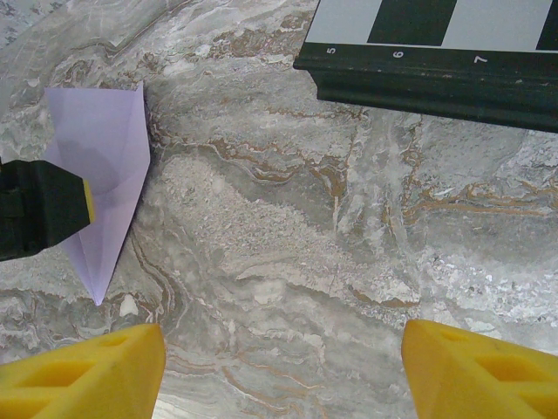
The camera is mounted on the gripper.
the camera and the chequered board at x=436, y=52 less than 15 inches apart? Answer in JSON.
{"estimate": true}
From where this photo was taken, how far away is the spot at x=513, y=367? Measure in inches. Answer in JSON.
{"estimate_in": 2.8}
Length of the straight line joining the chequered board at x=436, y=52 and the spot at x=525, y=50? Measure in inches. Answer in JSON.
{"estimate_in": 1.5}
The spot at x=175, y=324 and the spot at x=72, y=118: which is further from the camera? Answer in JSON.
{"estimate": "spot at x=72, y=118"}
